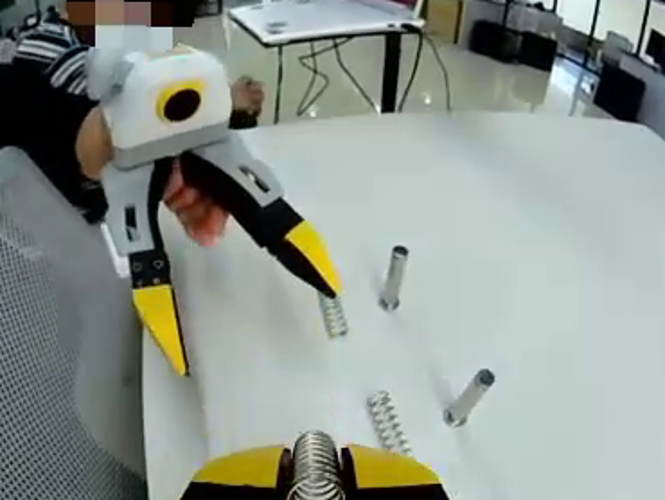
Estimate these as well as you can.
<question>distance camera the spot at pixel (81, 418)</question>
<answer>201 millimetres.</answer>
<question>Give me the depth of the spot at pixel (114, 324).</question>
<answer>272 millimetres.</answer>
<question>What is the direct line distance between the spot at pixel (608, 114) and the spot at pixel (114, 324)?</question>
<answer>4662 millimetres.</answer>
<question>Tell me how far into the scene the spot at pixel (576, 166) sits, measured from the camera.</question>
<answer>514 millimetres.</answer>
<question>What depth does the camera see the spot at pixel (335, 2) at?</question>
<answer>640 millimetres.</answer>
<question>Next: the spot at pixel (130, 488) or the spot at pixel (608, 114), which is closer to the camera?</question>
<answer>The spot at pixel (130, 488).</answer>
